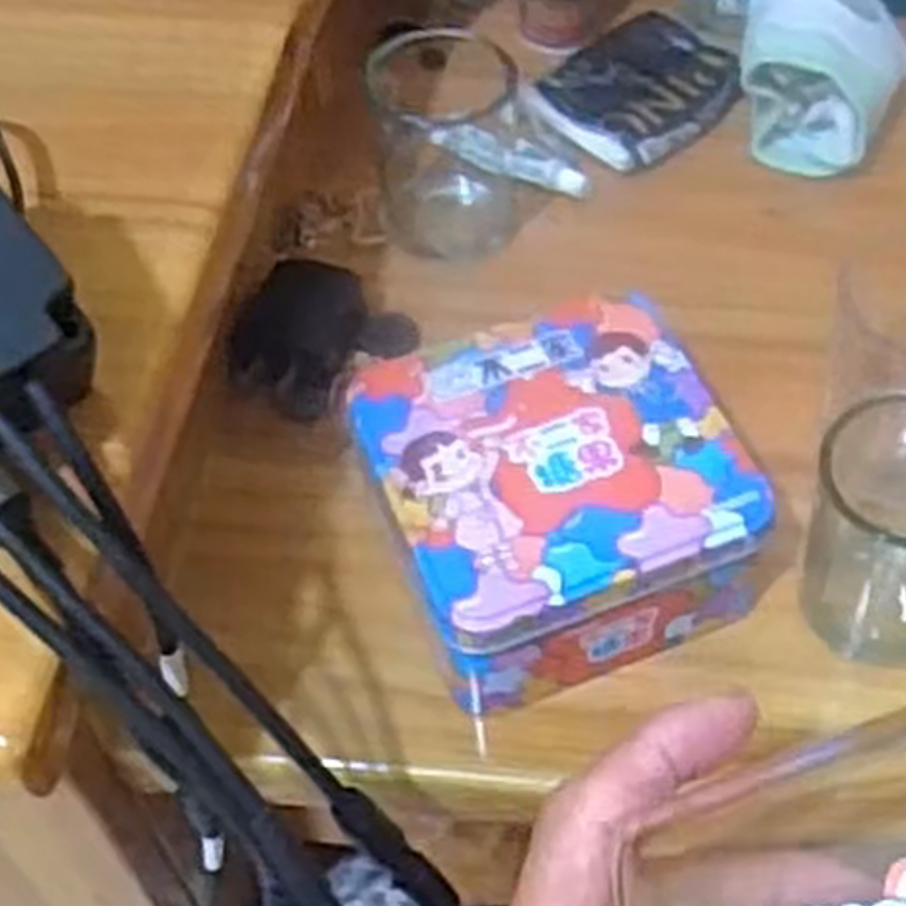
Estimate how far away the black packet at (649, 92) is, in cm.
57.9
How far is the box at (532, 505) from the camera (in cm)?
43.0
